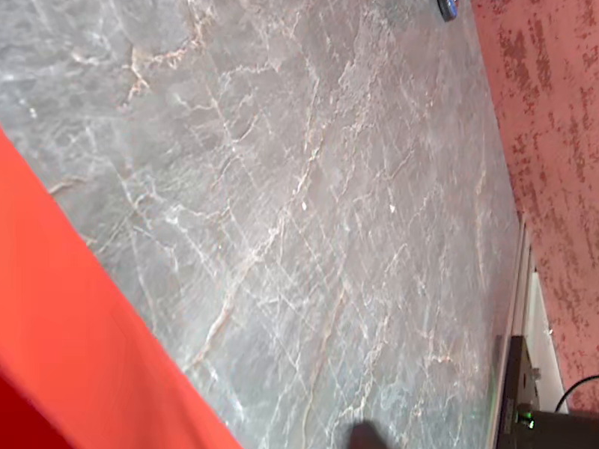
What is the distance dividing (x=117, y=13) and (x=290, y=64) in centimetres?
8.7

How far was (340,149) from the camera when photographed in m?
0.23

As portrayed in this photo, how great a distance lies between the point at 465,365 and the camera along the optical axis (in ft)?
1.19

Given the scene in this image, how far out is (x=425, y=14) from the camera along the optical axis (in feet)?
1.27

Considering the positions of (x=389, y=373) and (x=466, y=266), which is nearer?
(x=389, y=373)

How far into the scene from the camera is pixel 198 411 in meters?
0.13

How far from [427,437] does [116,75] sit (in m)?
0.24

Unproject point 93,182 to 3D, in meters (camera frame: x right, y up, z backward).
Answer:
(-0.046, 0.009, -0.108)

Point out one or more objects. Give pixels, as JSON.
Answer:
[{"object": "paper", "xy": [16, 339]}]

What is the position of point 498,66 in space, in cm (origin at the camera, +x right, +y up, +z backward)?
(22.5, 17.5, -60.8)

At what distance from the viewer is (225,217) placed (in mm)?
150

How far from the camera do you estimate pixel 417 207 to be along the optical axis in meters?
0.31

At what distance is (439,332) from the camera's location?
0.32 meters

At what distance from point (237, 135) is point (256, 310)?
0.169 feet

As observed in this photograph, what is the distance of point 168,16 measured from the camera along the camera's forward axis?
0.439 ft

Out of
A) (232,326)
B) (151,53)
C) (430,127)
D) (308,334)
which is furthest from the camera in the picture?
(430,127)

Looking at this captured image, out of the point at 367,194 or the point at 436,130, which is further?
the point at 436,130

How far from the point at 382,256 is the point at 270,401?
0.11 metres
